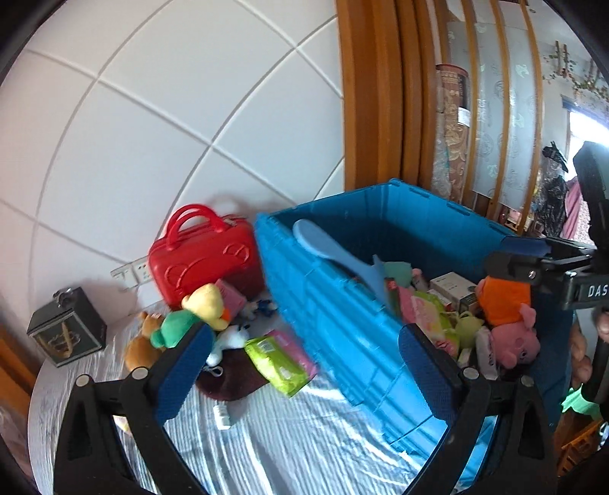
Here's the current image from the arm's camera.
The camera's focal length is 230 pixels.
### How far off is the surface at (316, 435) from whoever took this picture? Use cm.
35.8 centimeters, roughly.

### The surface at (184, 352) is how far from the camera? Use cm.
Estimated at 8.2 centimeters.

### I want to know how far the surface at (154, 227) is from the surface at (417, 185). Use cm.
The distance is about 105.8 centimeters.

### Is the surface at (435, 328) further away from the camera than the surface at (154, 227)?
no

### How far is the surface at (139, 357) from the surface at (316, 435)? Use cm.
That's roughly 41.7 centimeters.

